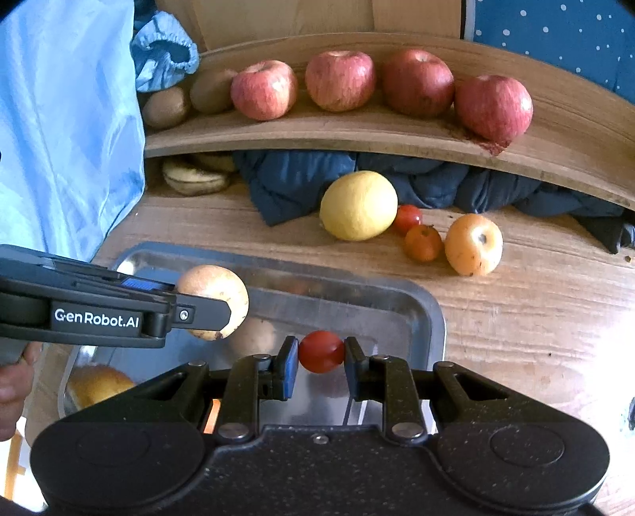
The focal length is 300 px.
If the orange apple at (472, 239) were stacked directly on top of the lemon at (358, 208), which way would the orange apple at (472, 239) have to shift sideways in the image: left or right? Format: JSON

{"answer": "left"}

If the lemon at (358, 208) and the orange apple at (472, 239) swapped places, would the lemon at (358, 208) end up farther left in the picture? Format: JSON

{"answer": "no"}

